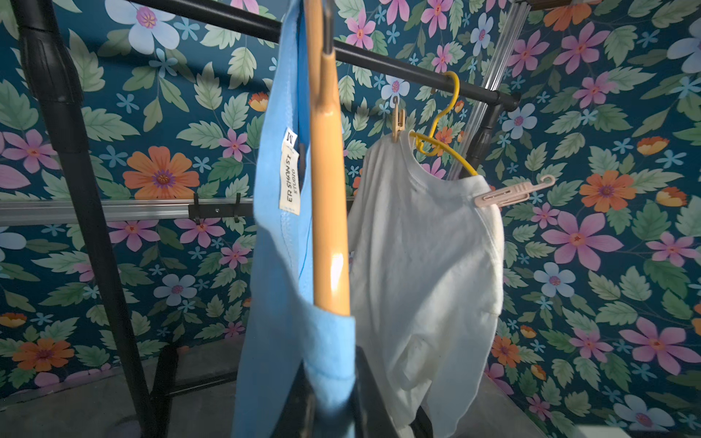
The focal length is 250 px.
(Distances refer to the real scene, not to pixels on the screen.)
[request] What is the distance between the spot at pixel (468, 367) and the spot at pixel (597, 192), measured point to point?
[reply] About 53.9 cm apart.
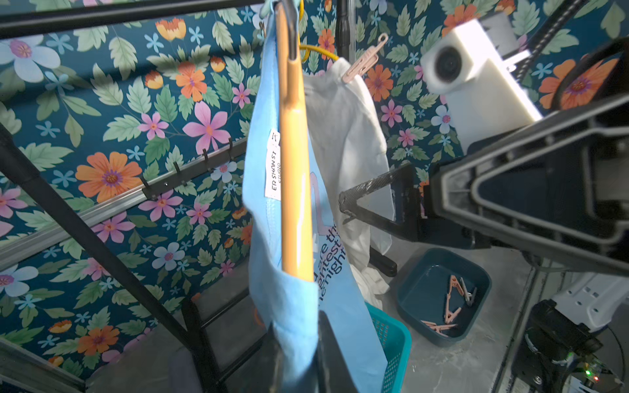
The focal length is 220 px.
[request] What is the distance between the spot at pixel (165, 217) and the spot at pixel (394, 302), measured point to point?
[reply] About 68.6 cm apart.
